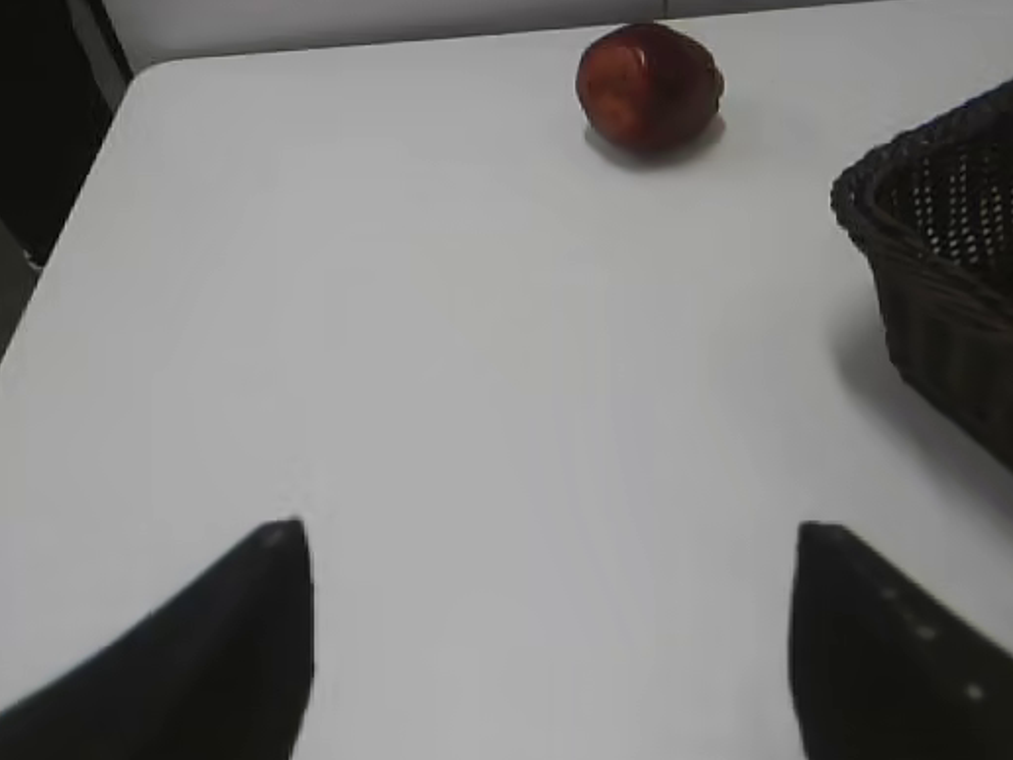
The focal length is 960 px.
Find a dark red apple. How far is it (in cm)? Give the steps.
Position in the image: (646, 85)
Edge pixels: (587, 120), (712, 58)
Size in the image = sqrt((712 - 587)**2 + (120 - 58)**2) = 140 px
Physical size ~ 7.9 cm
Distance = focal length * physical size / size in the image = 960 * 7.9 / 140 = 54.2 cm
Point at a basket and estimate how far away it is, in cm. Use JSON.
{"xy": [970, 313], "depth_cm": 35.7}
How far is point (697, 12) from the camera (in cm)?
71.1
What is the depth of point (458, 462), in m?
0.442
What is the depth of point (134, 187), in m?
0.612
